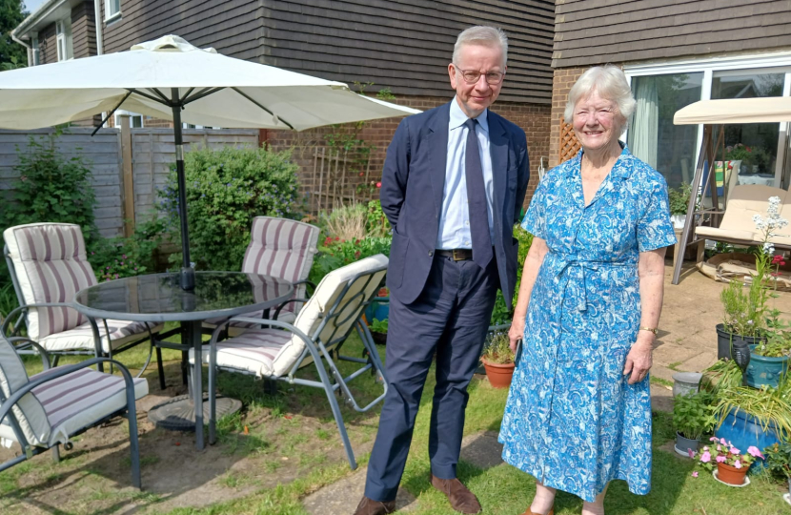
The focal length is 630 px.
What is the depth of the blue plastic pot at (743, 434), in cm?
306.8
